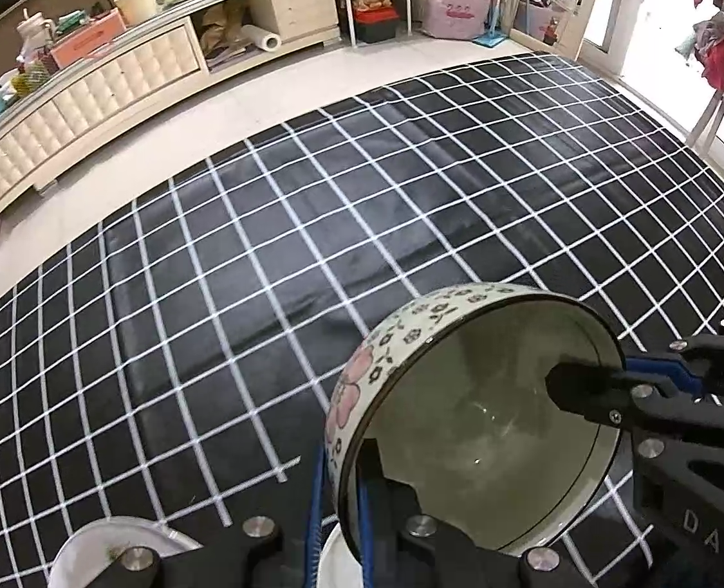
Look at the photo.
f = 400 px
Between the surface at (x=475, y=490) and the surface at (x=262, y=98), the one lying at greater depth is the surface at (x=262, y=98).
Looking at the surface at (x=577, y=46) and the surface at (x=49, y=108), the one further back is the surface at (x=577, y=46).
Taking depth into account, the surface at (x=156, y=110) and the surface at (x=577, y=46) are 172.4 cm apart.
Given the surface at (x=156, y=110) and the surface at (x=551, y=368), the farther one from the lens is the surface at (x=156, y=110).
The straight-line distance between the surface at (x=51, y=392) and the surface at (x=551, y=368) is 39.9 cm.
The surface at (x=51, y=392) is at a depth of 28.0 cm.
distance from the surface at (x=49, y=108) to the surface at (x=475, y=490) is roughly 158.8 cm
